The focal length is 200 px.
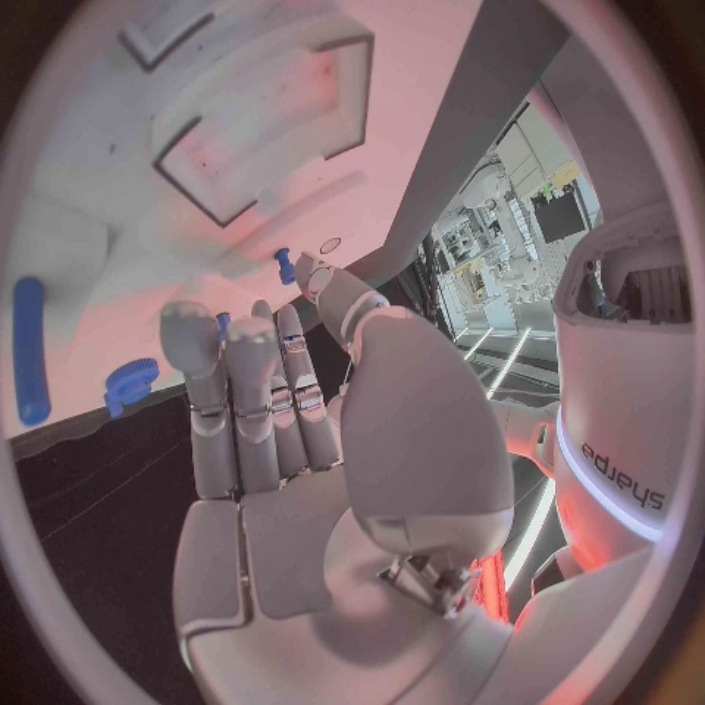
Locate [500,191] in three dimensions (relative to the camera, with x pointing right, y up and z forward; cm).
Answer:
(170.1, 141.7, 152.4)

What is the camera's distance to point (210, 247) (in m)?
0.093

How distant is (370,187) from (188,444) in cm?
101.5

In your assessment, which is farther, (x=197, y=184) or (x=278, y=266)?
(x=278, y=266)

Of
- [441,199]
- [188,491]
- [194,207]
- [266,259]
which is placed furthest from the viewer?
[188,491]

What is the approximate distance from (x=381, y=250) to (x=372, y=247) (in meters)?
0.047

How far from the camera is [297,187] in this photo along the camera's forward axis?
3.65 inches

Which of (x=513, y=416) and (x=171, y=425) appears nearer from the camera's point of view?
(x=513, y=416)

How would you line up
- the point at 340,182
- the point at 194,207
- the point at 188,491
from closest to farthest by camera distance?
the point at 194,207 < the point at 340,182 < the point at 188,491

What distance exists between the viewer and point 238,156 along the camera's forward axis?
1.81 inches

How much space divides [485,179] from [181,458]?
10.034ft

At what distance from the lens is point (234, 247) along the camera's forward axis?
106mm

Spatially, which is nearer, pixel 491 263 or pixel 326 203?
pixel 326 203

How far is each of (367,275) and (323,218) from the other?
0.946ft

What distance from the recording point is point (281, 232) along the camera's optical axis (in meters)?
0.122

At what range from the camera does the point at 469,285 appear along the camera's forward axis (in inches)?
103.34

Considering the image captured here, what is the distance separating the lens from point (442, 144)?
0.381 feet

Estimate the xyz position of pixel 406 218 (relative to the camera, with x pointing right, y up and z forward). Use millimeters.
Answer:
(79, 141, 233)

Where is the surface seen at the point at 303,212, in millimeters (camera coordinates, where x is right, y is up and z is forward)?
(-27, 72, 115)

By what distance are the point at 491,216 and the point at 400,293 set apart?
3106 mm

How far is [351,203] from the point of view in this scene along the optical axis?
13.9cm

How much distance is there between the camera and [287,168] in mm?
62

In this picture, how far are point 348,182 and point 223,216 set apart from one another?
0.281 ft
